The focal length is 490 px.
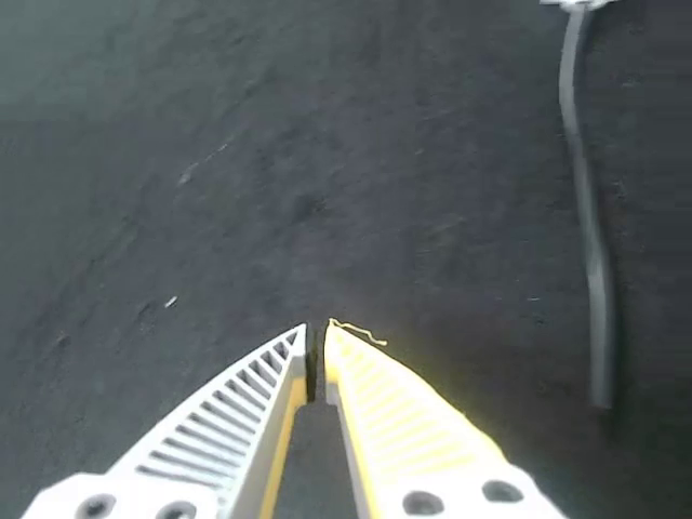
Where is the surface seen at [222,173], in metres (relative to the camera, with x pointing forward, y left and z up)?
(0.194, 0.044, 0.031)

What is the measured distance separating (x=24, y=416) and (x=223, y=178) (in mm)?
117

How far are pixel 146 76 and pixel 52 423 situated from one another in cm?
14.8

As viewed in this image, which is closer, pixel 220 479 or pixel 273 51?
pixel 220 479

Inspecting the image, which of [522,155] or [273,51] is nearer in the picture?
[522,155]

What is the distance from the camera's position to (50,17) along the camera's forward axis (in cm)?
25.1

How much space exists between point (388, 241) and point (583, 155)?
0.222ft

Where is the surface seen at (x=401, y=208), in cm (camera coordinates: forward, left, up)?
(16.9, -2.3, 1.5)

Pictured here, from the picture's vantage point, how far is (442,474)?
0.258 ft

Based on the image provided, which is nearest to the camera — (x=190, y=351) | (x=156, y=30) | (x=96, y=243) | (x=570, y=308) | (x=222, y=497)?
(x=222, y=497)

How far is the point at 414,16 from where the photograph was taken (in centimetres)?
19.2

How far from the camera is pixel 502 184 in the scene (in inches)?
6.40

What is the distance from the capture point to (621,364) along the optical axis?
0.138 m

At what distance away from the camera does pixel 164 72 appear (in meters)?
0.218

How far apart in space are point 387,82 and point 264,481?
0.481 feet

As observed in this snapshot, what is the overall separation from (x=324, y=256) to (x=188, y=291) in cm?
5.3

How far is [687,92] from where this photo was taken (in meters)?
0.155

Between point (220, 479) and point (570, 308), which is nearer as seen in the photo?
point (220, 479)

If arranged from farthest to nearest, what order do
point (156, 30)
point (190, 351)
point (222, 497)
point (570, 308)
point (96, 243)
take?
point (156, 30), point (96, 243), point (190, 351), point (570, 308), point (222, 497)

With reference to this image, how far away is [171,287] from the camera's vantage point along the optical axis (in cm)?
18.5

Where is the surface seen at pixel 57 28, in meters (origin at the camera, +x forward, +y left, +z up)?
(0.247, 0.139, 0.112)

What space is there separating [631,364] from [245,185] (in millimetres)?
140

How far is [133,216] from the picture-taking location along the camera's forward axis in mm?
199
